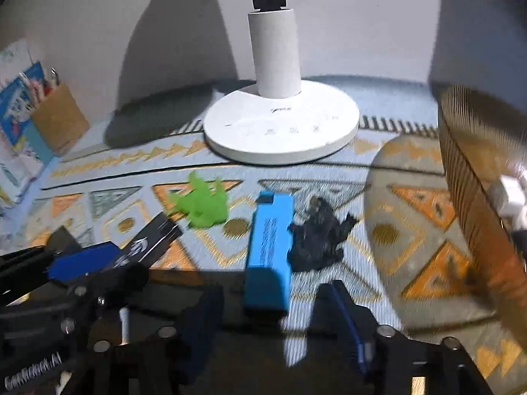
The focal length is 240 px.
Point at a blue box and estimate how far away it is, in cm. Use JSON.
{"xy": [269, 249], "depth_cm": 12.9}
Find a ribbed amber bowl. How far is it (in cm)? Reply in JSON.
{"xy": [472, 200], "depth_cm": 7.4}
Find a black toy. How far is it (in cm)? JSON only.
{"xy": [318, 238], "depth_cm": 12.6}
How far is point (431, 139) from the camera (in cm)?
19.4
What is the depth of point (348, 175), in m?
0.173
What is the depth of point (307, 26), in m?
0.205
